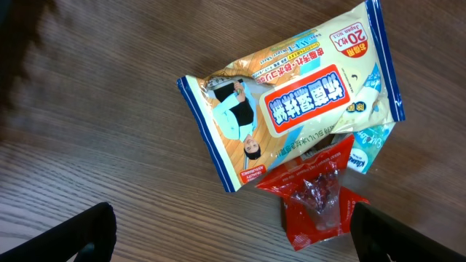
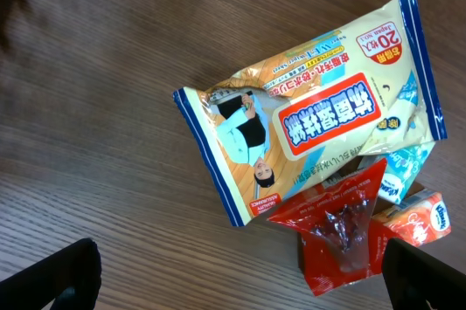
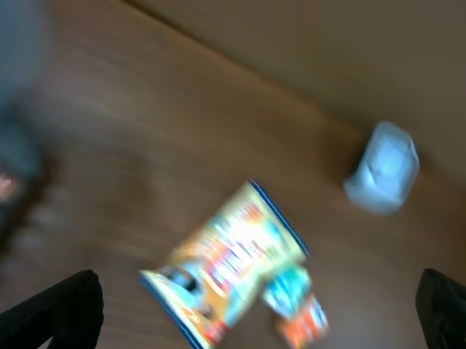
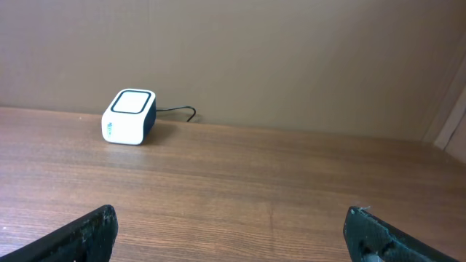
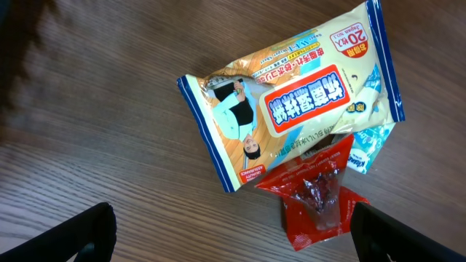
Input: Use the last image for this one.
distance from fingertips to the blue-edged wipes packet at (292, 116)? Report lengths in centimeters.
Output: approx 17.4 cm
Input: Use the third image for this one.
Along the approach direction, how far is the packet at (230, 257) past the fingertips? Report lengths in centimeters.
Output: Roughly 29.2 cm ahead of the tips.
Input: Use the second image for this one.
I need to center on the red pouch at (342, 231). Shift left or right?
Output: Right, I think.
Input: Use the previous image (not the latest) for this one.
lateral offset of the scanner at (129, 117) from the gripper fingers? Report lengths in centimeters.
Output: It's 21.2 cm to the left.
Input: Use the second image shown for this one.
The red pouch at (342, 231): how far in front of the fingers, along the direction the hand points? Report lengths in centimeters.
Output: Roughly 11.8 cm ahead of the tips.
